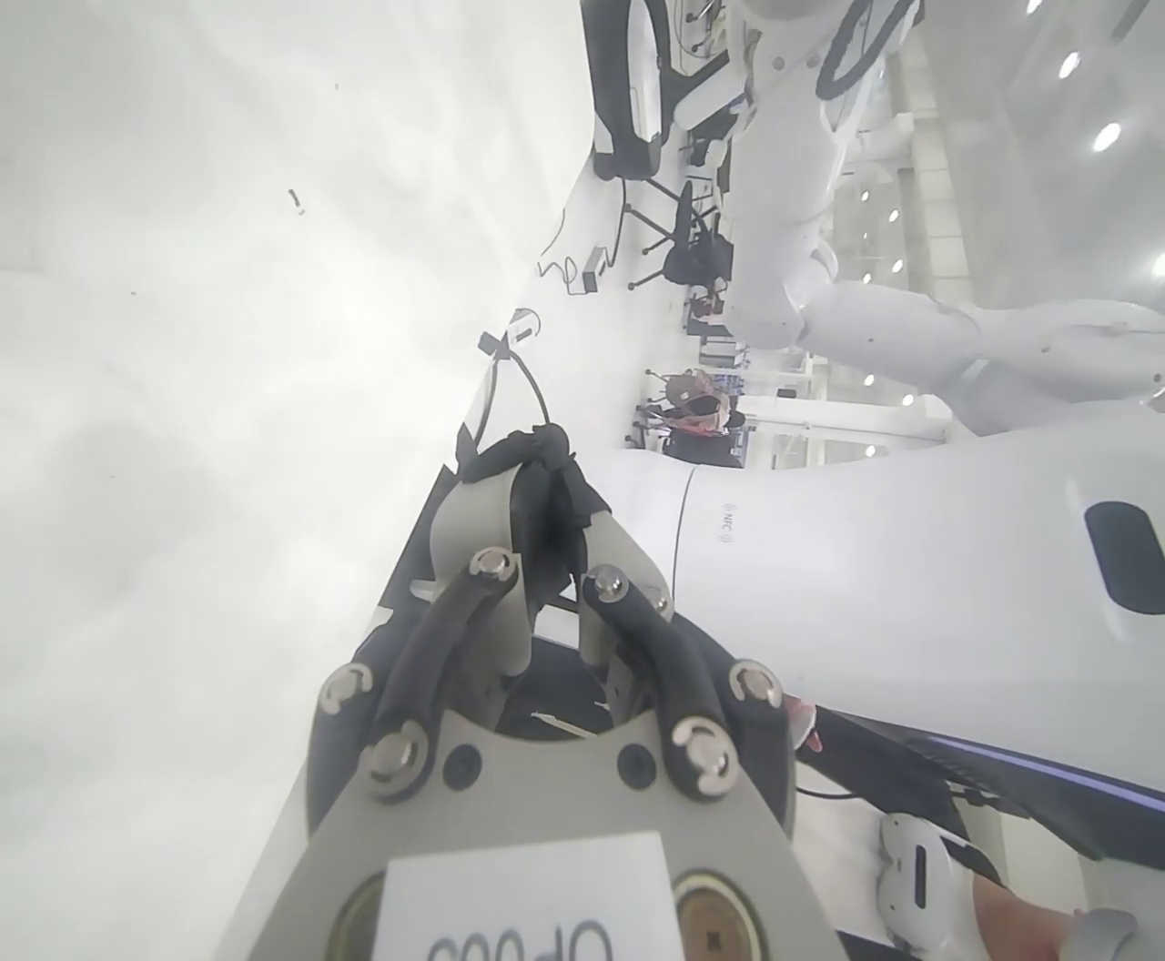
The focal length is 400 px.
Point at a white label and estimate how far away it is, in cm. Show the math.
Location: (596, 899)
Edge pixels: (383, 896), (672, 896)
Size in pixels = 672 - 383 = 289 px
True size ≈ 3.3 cm
Depth = focal length · true size / size in pixels = 400 · 3.3 / 289 = 4.6 cm
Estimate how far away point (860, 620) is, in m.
0.305
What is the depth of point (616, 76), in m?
1.701
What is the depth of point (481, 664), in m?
0.083
